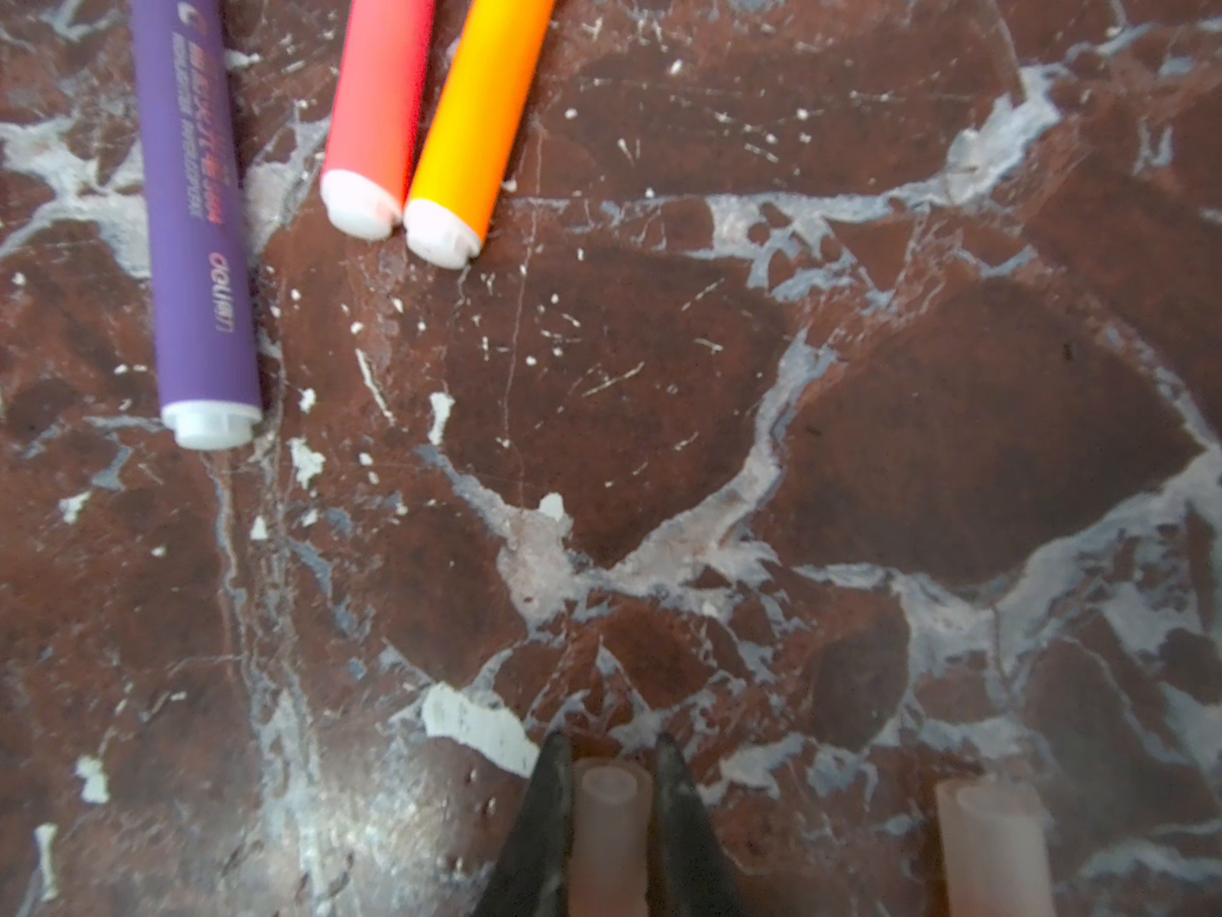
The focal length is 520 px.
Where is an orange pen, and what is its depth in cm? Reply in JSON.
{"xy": [487, 87], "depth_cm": 10.1}
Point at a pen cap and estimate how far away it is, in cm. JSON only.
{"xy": [997, 861], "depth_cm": 9.3}
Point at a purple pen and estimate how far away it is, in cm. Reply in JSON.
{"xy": [192, 189], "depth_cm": 9.8}
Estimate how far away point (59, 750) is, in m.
0.10
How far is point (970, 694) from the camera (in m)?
0.10
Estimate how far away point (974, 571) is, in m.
0.10
